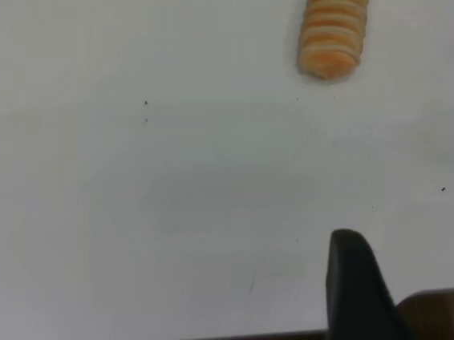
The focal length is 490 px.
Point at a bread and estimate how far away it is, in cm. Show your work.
Pixel: (335, 14)
Opposite edges: (305, 14), (365, 24)
Apparent span = sqrt((365 - 305)**2 + (24 - 14)**2) = 61 px
Actual span ~ 6.3 cm
Depth = focal length * actual span / apparent span = 490 * 6.3 / 61 = 50.6 cm
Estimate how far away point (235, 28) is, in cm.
55.1
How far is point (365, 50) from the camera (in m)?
0.535
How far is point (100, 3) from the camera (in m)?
0.568
